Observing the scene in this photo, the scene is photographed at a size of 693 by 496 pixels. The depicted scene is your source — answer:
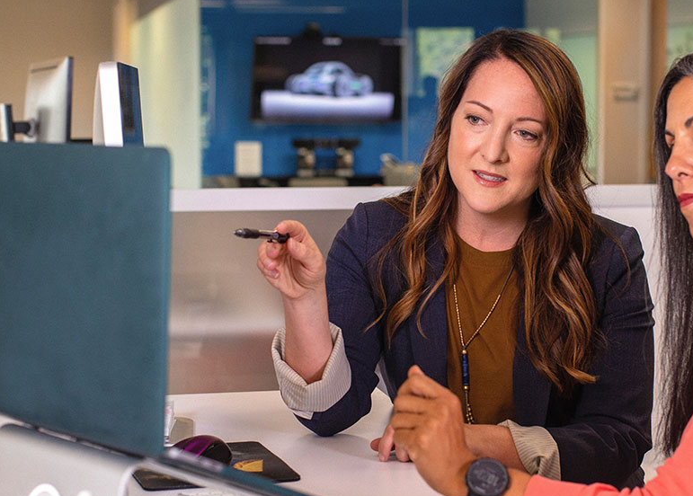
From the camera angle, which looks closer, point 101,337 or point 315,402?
point 101,337

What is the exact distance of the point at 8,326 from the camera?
1183 millimetres

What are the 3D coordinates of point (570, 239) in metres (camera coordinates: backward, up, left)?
(-1.87, 0.01, -0.39)

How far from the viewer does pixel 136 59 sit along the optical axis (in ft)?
41.4

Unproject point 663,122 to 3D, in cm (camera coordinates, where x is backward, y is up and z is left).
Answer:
(-147, 17, -44)

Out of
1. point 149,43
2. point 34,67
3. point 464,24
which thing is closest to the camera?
point 34,67

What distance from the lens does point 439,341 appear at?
6.11 feet

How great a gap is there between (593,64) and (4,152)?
22.6ft

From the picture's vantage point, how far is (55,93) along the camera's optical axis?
209cm

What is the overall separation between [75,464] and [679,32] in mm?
7359

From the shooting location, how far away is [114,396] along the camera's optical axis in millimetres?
1031

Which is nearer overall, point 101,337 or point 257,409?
point 101,337

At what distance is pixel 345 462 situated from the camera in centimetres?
165

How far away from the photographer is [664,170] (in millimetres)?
1433

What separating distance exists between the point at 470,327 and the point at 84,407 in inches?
37.1

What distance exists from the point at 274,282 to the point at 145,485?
1.17ft

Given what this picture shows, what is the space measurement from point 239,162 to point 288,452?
621 centimetres

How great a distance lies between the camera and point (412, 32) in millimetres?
7736

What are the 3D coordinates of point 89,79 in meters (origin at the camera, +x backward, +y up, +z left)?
(-13.20, 2.00, 3.05)

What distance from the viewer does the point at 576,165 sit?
6.13 ft

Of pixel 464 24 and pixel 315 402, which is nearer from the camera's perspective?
pixel 315 402

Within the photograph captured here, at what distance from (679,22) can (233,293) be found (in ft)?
18.8

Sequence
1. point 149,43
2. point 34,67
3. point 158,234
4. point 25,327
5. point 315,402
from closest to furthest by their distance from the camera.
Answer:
point 158,234 < point 25,327 < point 315,402 < point 34,67 < point 149,43
